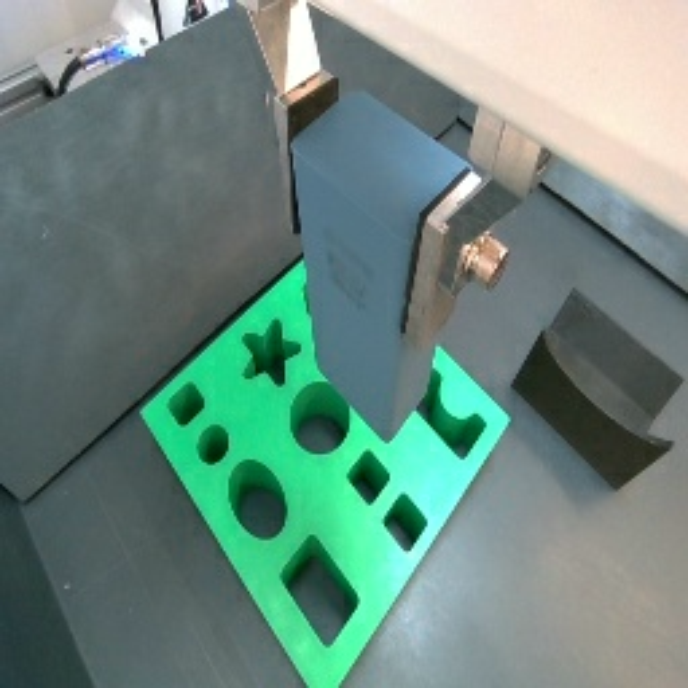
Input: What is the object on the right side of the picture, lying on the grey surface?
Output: A dark block with a curved hollow
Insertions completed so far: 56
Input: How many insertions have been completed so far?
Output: So far, 56 insertions have been completed.
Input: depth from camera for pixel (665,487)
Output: The camera's distance to pixel (665,487) comes out to 39.7 centimetres.
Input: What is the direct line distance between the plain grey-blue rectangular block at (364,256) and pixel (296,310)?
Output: A string stretched from the plain grey-blue rectangular block at (364,256) to pixel (296,310) would measure 27.8 centimetres.
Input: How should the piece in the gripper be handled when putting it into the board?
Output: Keep a firm grip, line it up with the hole that matches its shape, and lower it gently.
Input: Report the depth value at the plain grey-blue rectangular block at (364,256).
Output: The plain grey-blue rectangular block at (364,256) has a depth from the camera of 13.8 centimetres.
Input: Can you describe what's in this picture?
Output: A gripper holds a blue-grey block above a green board with cut-out holes of various shapes, with a dark curved piece lying on the grey surface nearby.
